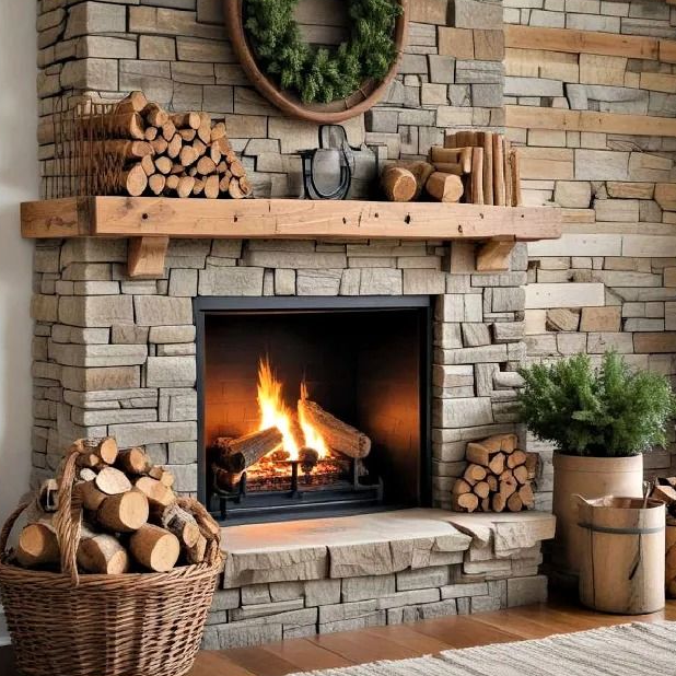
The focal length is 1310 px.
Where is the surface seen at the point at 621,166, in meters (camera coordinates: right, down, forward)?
(1.15, -0.69, 5.29)

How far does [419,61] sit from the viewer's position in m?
4.55

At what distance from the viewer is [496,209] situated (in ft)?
14.6

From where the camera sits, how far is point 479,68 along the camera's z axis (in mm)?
4662

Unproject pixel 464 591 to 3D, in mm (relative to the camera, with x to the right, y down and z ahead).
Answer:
(426, 853, 4425)

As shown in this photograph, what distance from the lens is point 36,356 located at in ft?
13.7

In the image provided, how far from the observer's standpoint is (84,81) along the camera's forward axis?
3.97 m

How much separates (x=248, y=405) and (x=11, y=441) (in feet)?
3.13

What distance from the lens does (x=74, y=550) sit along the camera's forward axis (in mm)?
3469

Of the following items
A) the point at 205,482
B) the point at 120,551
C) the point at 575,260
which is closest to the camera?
the point at 120,551

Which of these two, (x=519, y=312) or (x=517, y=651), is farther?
(x=519, y=312)

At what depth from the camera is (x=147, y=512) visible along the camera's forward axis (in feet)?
12.0

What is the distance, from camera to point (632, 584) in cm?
435

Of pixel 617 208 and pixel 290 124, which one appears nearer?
pixel 290 124

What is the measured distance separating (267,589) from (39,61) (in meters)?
1.81

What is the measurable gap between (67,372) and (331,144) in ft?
3.82

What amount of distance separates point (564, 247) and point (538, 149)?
0.40 metres

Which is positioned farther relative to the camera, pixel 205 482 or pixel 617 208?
pixel 617 208

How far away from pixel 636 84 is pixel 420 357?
5.15 feet

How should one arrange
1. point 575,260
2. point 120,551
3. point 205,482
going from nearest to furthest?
point 120,551 < point 205,482 < point 575,260

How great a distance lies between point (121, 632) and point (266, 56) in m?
1.83

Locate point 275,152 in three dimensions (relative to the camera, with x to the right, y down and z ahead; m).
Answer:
(-0.21, -0.61, 4.30)

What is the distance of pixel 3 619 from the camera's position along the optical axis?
4.09 meters
